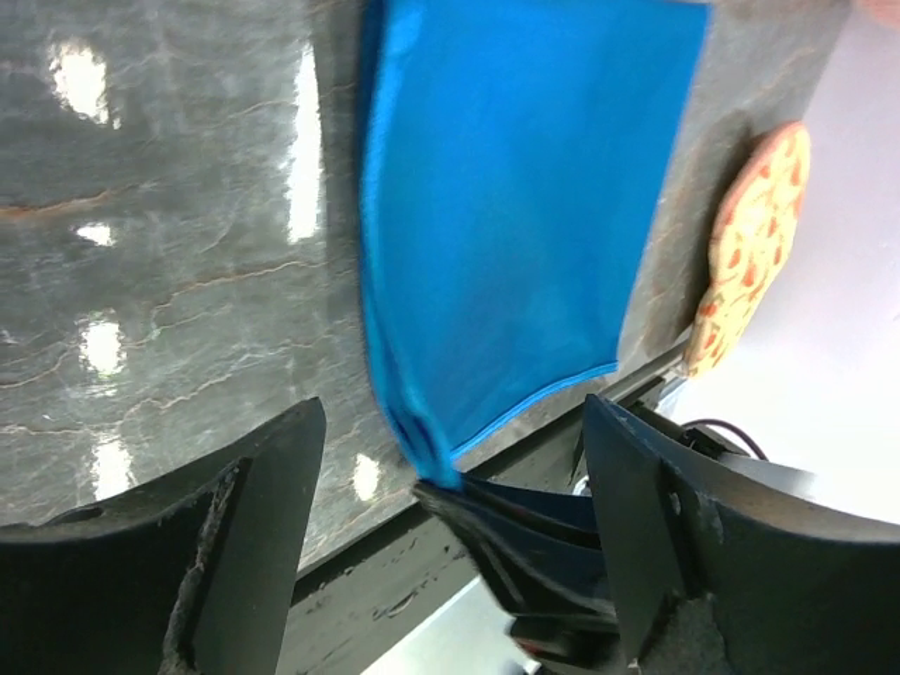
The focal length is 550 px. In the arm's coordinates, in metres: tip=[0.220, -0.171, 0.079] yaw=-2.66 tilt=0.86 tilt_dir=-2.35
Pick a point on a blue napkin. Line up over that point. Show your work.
Blue napkin: pixel (521, 118)
Where the gripper would land: (289, 304)
Gap right in the image ≈ 0.123 m
Gap up in the image ≈ 0.037 m
Image right, in the arm's axes = (cos(yaw), sin(yaw)) = (cos(-2.66), sin(-2.66)) = (-0.886, -0.463)
Image up, in the arm's axes = (-sin(yaw), cos(yaw)) = (0.463, -0.886)
Move = gap right * image right + gap up * image up = 0.123 * (-0.886, -0.463) + 0.037 * (0.463, -0.886) = (-0.092, -0.090) m
Target = tip + move = (0.220, -0.171) + (-0.092, -0.090) = (0.128, -0.261) m
Distance to move = sqrt((-0.092)^2 + (-0.090)^2) = 0.129 m
Lined up to begin with (within 0.02 m)? 0.129 >= 0.02, so no
